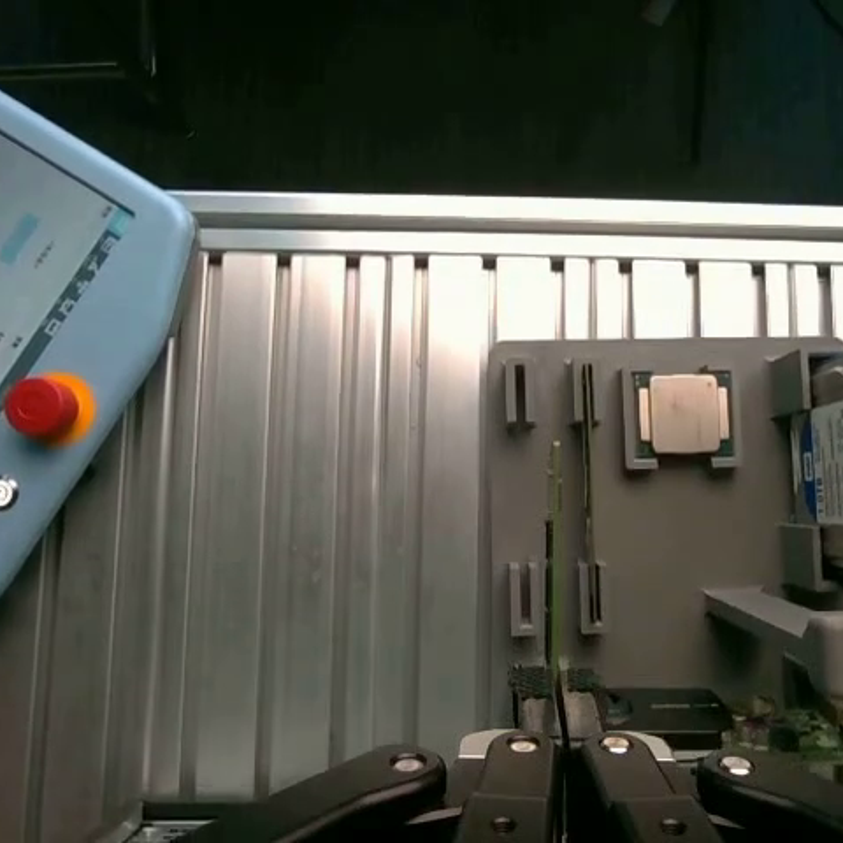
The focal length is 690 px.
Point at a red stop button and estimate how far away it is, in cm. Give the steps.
Location: (43, 408)
Endpoints: (43, 378), (43, 438)
Size in pixels = 438 − 378 = 60 px
True size ≈ 2.9 cm
Depth = focal length × true size / size in pixels = 690 × 2.9 / 60 = 33.4 cm
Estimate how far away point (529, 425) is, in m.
0.38
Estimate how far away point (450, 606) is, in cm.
38.0
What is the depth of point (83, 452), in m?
0.35
